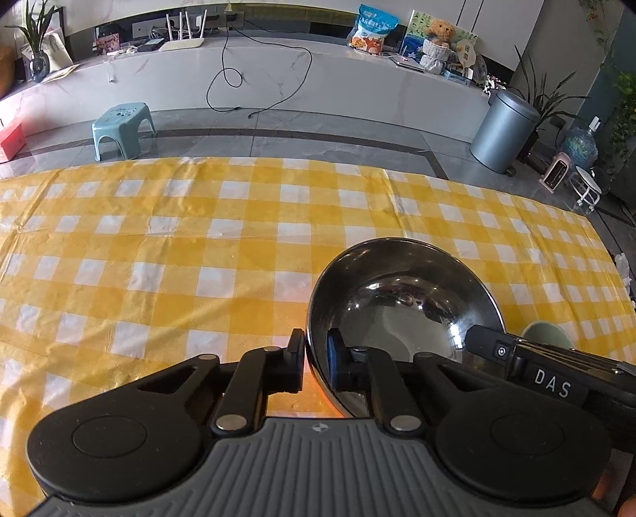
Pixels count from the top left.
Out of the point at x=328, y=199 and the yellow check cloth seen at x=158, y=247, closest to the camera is the yellow check cloth seen at x=158, y=247.
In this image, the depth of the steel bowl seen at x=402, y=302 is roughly 194mm.
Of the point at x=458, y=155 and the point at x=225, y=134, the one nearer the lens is the point at x=225, y=134.
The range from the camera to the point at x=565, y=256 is 335mm.
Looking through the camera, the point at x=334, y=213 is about 289mm away.
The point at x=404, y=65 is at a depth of 1078mm.
